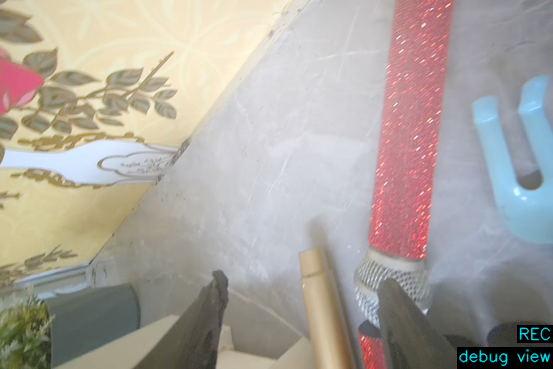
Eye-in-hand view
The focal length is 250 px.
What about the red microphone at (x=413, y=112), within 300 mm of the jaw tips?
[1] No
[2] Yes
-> 2
